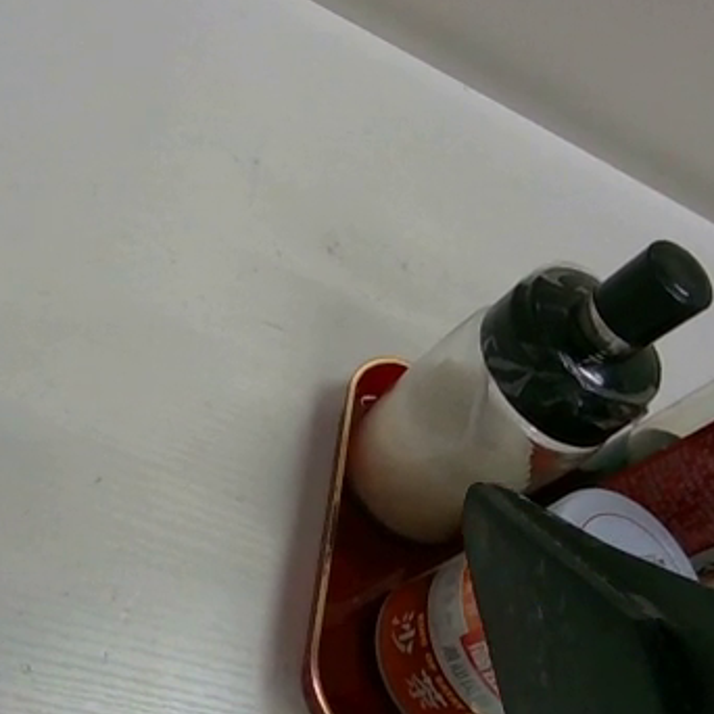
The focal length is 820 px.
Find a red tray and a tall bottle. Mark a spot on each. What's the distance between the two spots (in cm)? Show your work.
Red tray: at (368, 562), depth ~ 31.5 cm
Tall bottle: at (548, 370), depth ~ 24.9 cm
Difference in the image plane ~ 8.4 cm
Depth difference = 31.5 - 24.9 = 6.6 cm
Distance = sqrt(difference in the image plane**2 + depth difference**2) = sqrt(8.4**2 + 6.6**2) = 10.7 cm
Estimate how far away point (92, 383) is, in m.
0.304
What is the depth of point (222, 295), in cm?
35.4
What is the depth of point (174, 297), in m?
0.342
